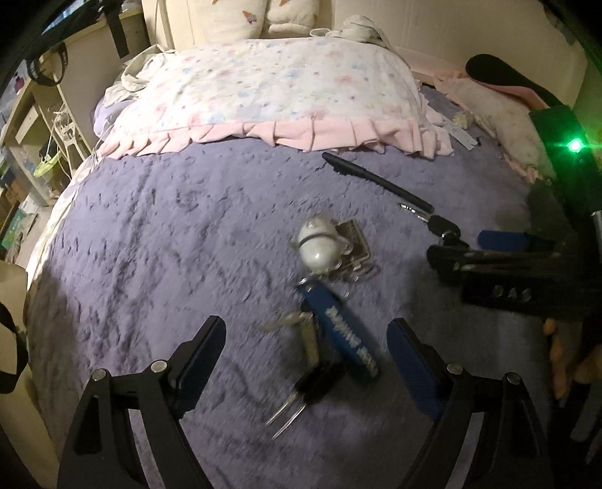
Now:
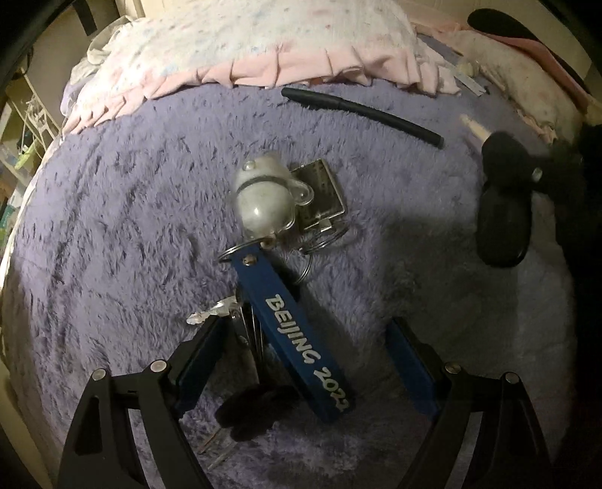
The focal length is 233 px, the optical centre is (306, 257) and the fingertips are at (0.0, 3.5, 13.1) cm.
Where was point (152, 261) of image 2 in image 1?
[234, 284]
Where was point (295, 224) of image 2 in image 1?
[340, 265]
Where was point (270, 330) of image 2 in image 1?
[328, 329]
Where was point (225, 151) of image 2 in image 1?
[282, 206]
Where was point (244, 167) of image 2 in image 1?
[307, 225]
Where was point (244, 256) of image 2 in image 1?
[307, 284]
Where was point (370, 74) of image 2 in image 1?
[383, 142]
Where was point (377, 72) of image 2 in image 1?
[389, 140]
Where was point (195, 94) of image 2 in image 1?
[242, 146]
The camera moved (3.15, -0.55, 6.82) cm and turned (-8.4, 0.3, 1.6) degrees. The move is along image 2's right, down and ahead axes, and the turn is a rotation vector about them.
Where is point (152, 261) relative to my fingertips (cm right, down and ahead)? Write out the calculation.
Match in image 1: (234, 284)
Lens distortion: too large to triangulate
Estimated depth: about 11.8 cm
Right of the camera: about -9.3 cm
Down from the camera: about 0.3 cm
From the fingertips = (right, down, depth) - fingertips = (-9.3, 0.3, 11.8) - (0.0, 3.5, 13.1) = (-9.3, -3.2, -1.3) cm
Would the fingertips close on that exact spot? no
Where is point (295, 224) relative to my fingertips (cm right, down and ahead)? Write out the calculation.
Match in image 1: (340, 265)
Lens distortion: small
Without the rotation = (340, 265) rotated by (8.4, -0.3, -1.6) degrees = (339, 230)
Disparity in x = 339 - 295 = 44 px
Pixels from centre = 339 - 306 = 33 px
Depth = (focal length * move right - pixels from centre * move ahead) / disparity = (233 * 3.15 - 33 * 6.82) / 44 = (733.95 - 225.06) / 44 = 508.89 / 44 = 11.6 cm
Right of the camera = (x - centre x) * depth / focal length = (295 - 306) * 11.6 / 233 = -0.5 cm
Down from the camera = (y - centre y) * depth / focal length = (224 - 257) * 11.6 / 233 = -1.6 cm
From the fingertips = (right, down, depth) - fingertips = (-0.5, -1.6, 11.6) - (0.0, 3.5, 13.1) = (-0.5, -5.1, -1.5) cm
Would the fingertips close on that exact spot? no
